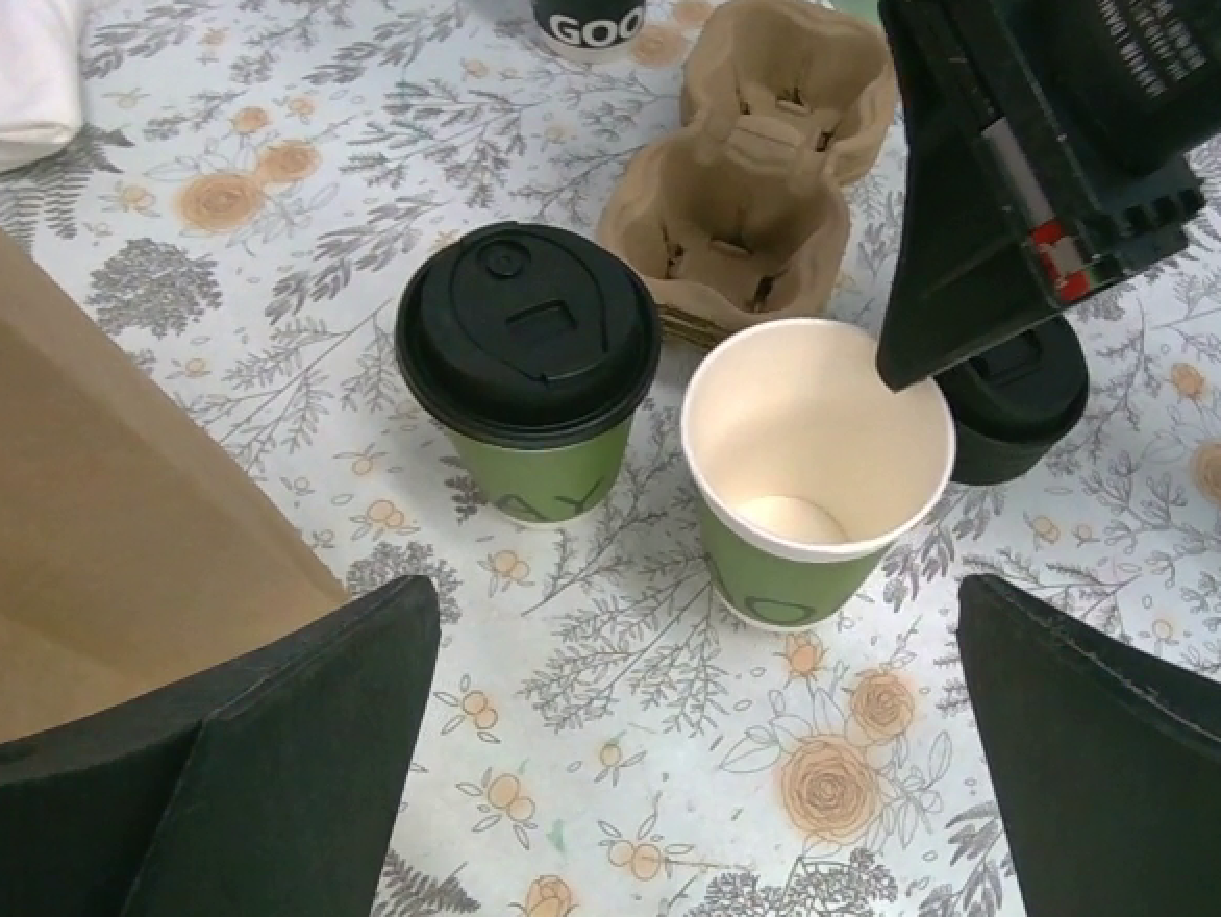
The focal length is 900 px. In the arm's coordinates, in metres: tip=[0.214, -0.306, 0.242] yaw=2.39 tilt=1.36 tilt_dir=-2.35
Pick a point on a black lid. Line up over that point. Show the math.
Black lid: at (530, 328)
Where the gripper would land: (640, 787)
Offset right in the picture ≈ -0.047 m
Offset up in the picture ≈ 0.127 m
Picture right, in the arm's axes = (cos(yaw), sin(yaw)) = (cos(2.39), sin(2.39)) = (-0.731, 0.683)
Picture up, in the arm's axes = (-sin(yaw), cos(yaw)) = (-0.683, -0.731)
Move = offset right × picture right + offset up × picture up = -0.047 × (-0.731, 0.683) + 0.127 × (-0.683, -0.731) = (-0.052, -0.125) m
Goal = tip + move = (0.214, -0.306) + (-0.052, -0.125) = (0.162, -0.431) m
Distance to move = √((-0.052)² + (-0.125)²) = 0.135 m
Already lined up (within 0.02 m)? 0.135 ≥ 0.02, so no
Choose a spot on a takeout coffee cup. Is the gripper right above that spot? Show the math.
Takeout coffee cup: at (817, 449)
Where the gripper would land: (640, 787)
Offset right in the picture ≈ 0.061 m
Offset up in the picture ≈ 0.117 m
Picture right, in the arm's axes = (cos(yaw), sin(yaw)) = (cos(2.39), sin(2.39)) = (-0.731, 0.683)
Picture up, in the arm's axes = (-sin(yaw), cos(yaw)) = (-0.683, -0.731)
Move = offset right × picture right + offset up × picture up = 0.061 × (-0.731, 0.683) + 0.117 × (-0.683, -0.731) = (-0.125, -0.044) m
Goal = tip + move = (0.214, -0.306) + (-0.125, -0.044) = (0.089, -0.350) m
Distance to move = √((-0.125)² + (-0.044)²) = 0.133 m
Lined up (within 0.02 m)? 0.133 ≥ 0.02, so no
